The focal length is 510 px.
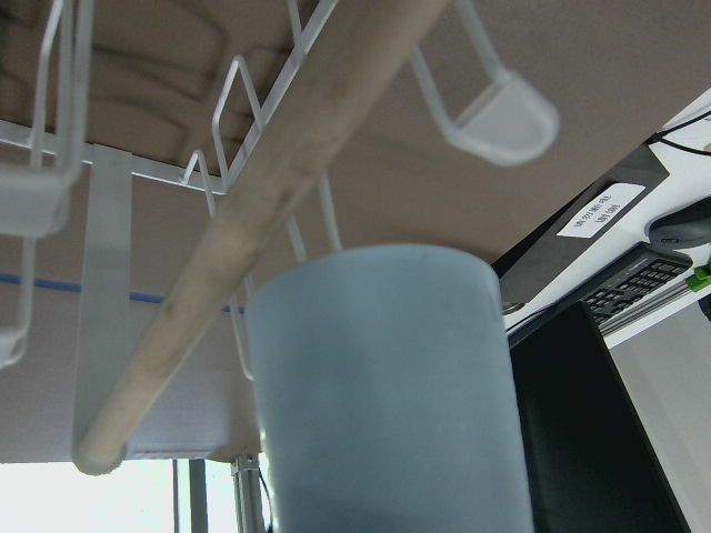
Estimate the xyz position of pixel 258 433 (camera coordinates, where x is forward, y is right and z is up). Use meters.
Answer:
(0.728, -0.140, -0.240)

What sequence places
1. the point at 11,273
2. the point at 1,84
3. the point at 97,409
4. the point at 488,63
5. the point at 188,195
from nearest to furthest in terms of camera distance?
the point at 97,409 < the point at 1,84 < the point at 488,63 < the point at 188,195 < the point at 11,273

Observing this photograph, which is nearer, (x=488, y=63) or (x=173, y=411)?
(x=488, y=63)

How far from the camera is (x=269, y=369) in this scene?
0.412 ft

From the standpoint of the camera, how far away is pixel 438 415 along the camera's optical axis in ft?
0.363

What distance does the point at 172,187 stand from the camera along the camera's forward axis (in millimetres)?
318

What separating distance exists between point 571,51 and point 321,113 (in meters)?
0.274

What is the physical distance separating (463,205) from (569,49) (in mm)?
135

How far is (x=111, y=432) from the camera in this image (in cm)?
17.1

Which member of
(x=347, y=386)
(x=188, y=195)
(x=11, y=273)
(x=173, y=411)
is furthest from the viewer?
(x=173, y=411)

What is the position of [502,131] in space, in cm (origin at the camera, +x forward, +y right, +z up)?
(11.9, 3.4, 3.1)

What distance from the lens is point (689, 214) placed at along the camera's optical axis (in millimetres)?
667

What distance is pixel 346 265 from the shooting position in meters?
0.117

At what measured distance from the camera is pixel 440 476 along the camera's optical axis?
108mm

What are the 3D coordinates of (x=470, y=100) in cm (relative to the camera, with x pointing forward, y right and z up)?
(31.5, 7.0, 10.1)

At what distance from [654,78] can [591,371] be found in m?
0.277

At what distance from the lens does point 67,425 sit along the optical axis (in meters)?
0.574

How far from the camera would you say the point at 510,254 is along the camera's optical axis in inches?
22.28

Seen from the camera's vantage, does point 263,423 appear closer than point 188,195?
Yes

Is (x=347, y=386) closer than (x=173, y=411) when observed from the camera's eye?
Yes

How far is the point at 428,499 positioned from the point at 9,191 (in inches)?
4.15

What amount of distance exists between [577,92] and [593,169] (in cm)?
8.9

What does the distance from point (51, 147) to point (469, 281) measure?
0.246 meters
